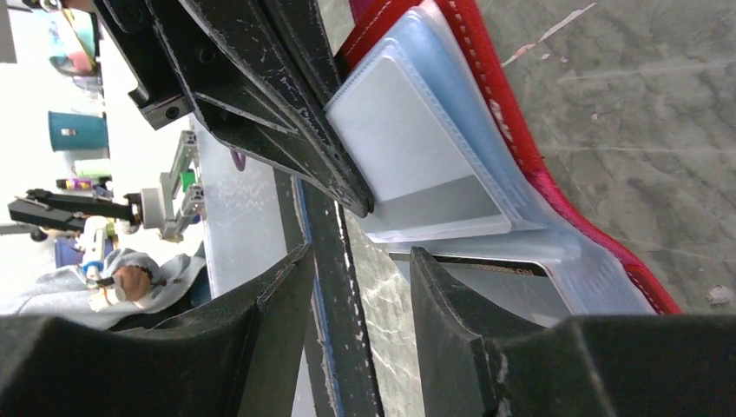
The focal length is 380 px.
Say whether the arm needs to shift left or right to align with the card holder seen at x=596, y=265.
right

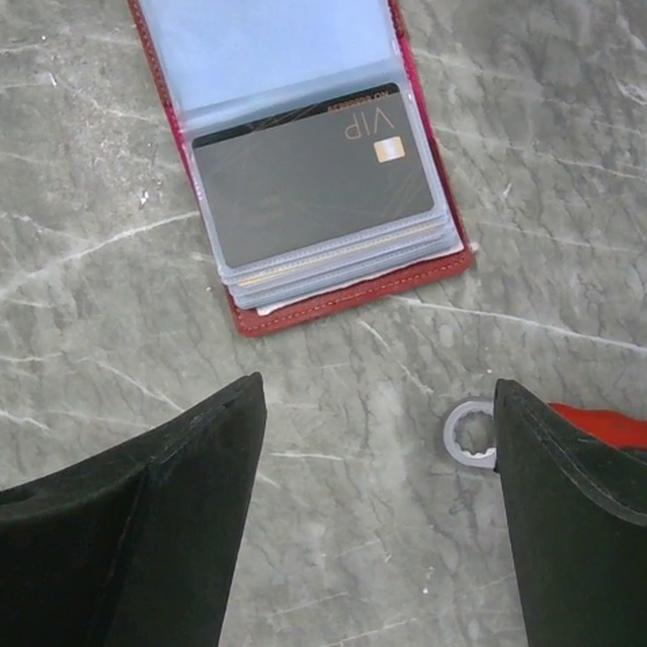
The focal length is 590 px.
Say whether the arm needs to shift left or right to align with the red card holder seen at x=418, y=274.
right

